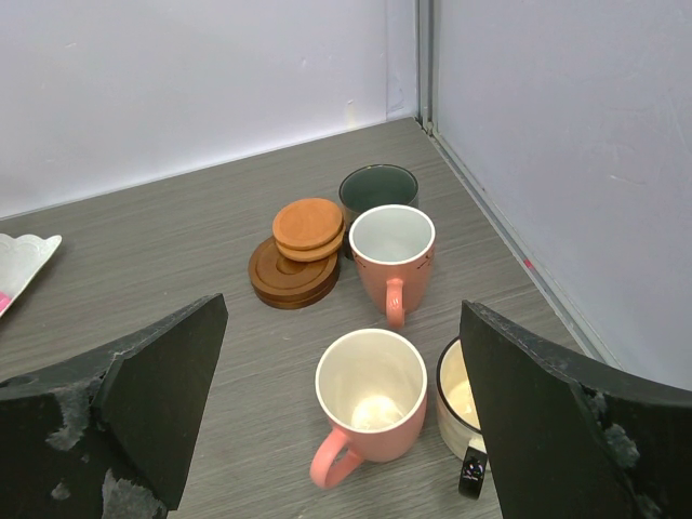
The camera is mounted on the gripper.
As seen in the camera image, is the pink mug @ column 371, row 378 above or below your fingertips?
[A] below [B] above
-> A
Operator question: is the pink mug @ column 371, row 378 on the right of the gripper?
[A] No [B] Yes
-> B
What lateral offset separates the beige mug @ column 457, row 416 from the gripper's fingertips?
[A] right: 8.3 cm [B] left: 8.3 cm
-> A
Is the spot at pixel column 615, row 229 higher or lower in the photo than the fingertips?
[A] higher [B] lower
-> A
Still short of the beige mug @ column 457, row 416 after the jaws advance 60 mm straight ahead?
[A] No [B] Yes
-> A
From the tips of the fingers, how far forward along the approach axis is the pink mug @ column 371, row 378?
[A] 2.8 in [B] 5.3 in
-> A
